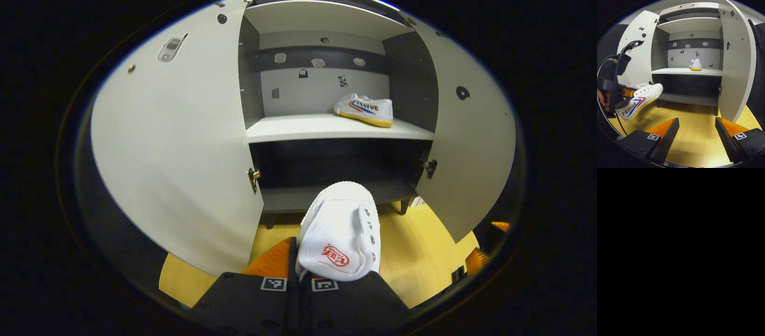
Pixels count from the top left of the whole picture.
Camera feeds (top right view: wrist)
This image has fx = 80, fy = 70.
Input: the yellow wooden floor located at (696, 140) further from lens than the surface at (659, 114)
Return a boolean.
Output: false
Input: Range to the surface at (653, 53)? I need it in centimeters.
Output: about 48.9 cm
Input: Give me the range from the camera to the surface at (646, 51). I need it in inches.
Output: about 16.1 in
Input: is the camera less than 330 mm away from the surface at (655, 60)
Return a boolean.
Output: false
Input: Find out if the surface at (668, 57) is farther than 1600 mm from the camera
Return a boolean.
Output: false
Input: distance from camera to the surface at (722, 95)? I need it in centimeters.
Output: about 31.4 cm
